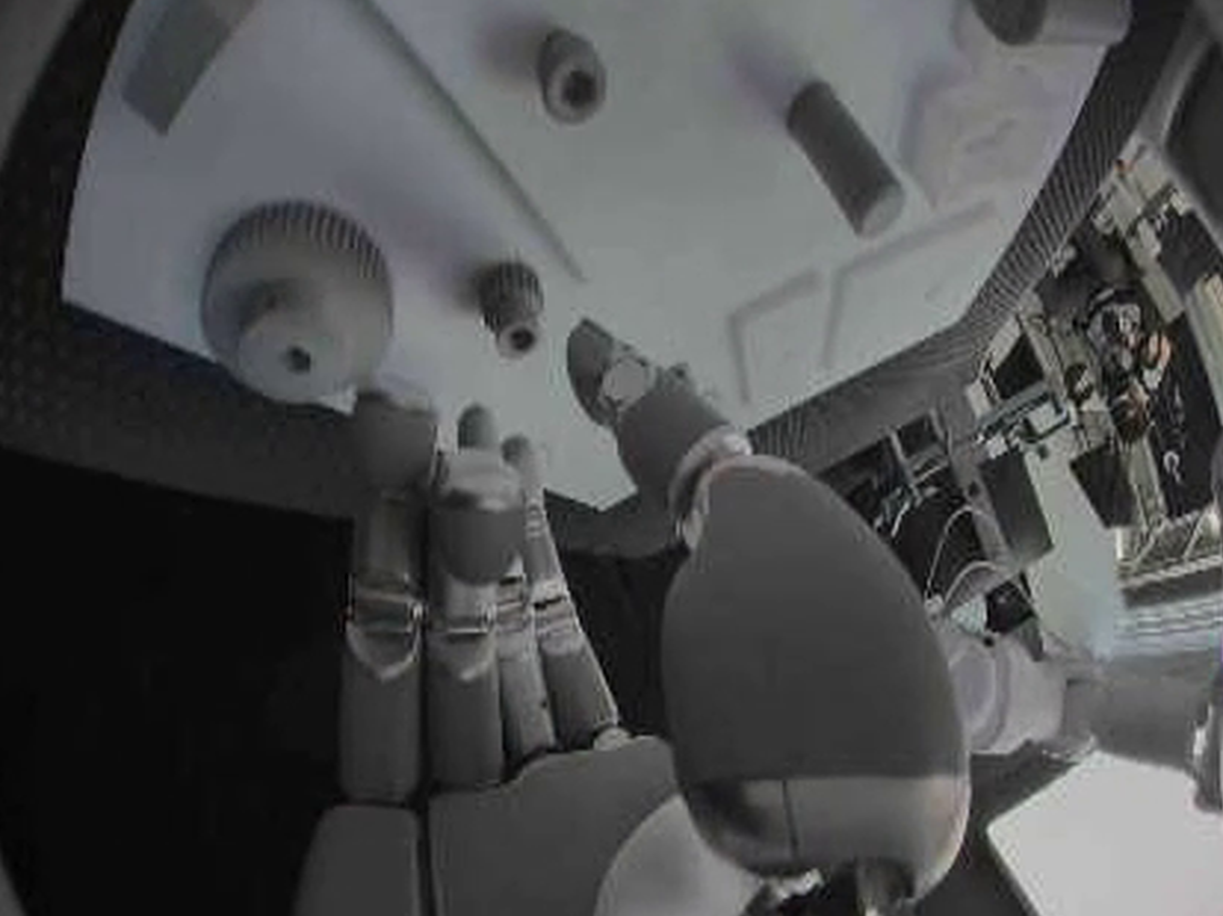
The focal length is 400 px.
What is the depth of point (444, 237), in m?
0.10
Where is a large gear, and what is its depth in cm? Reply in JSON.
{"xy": [293, 294], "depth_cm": 7.4}
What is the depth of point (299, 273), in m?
0.07
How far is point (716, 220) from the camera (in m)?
0.12
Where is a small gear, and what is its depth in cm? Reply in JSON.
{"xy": [509, 299], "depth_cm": 11.5}
